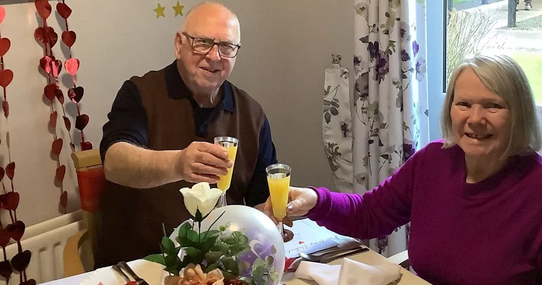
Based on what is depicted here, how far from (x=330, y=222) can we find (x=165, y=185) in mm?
545

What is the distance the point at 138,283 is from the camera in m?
1.45

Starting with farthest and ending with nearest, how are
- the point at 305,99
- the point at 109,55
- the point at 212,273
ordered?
1. the point at 305,99
2. the point at 109,55
3. the point at 212,273

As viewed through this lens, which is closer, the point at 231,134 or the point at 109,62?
the point at 231,134

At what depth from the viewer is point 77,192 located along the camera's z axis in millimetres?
2394

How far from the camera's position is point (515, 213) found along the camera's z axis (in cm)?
145

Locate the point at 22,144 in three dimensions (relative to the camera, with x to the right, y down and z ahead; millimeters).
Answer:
(-899, 6, 2202)

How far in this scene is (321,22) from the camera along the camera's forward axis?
271 centimetres

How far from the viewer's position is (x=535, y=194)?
56.6 inches

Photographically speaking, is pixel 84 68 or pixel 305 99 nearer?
pixel 84 68

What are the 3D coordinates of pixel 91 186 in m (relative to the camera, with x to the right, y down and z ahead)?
(-0.60, 0.15, 2.02)

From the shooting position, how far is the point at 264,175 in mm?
2069

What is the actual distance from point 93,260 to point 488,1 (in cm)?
174

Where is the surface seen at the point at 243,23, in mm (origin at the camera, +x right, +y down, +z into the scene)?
(-130, -562, 2850)

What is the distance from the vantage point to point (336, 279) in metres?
1.45

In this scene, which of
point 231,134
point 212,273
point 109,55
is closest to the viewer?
point 212,273

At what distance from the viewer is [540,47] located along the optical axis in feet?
7.22

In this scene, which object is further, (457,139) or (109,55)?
(109,55)

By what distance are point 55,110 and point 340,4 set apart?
49.3 inches

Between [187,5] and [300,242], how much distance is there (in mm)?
1344

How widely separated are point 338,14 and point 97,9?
3.29ft

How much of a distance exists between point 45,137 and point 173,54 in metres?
0.66

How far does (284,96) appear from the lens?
2988 mm
